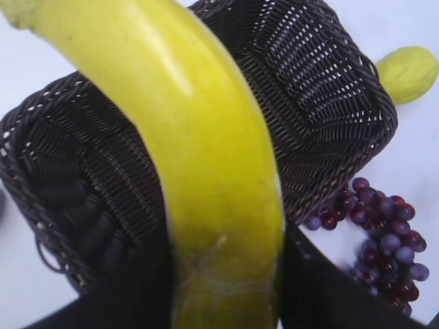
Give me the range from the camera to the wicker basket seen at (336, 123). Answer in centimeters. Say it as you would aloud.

Thirty-five centimetres.

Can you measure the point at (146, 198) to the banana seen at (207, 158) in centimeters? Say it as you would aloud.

Twenty-seven centimetres.

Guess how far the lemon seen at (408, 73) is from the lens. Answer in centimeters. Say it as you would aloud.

Thirty-six centimetres.

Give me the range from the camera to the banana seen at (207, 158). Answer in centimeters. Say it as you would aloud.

Eight centimetres.

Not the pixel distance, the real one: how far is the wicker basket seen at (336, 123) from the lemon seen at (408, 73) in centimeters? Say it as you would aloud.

Ten centimetres.

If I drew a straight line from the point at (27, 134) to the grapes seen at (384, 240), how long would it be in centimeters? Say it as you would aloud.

Thirty-five centimetres.

